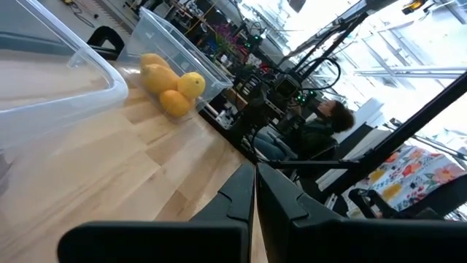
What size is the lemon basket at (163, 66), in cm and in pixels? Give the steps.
Physical size ≈ 22.2 cm
Opposite edges: (131, 36), (205, 105)
Apparent size = √((205 - 131)² + (105 - 36)²) = 101 px
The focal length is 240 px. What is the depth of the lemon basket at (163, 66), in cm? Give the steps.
Depth = focal length · physical size / apparent size = 240 · 22.2 / 101 = 52.8 cm
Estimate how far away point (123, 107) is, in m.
0.45
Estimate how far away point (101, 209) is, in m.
0.25
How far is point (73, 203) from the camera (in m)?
0.23
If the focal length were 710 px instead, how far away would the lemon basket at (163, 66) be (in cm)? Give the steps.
Depth = focal length · physical size / apparent size = 710 · 22.2 / 101 = 156.1 cm
